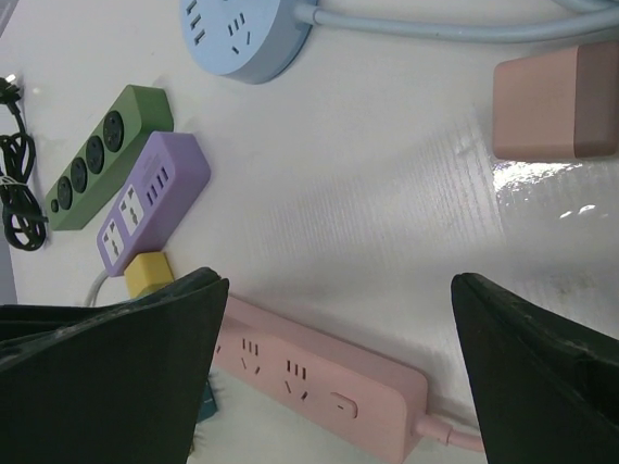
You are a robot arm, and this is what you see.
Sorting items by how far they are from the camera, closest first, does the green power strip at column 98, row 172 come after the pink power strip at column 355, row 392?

yes

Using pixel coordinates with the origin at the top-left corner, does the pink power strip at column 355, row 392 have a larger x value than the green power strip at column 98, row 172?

yes

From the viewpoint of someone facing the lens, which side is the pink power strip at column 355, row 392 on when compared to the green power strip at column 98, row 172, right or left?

left

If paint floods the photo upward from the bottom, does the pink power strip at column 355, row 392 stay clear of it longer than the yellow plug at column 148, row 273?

no

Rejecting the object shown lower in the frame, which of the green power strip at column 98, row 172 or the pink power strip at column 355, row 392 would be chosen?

the green power strip

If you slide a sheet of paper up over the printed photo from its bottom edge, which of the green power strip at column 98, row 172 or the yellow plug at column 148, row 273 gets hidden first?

the yellow plug

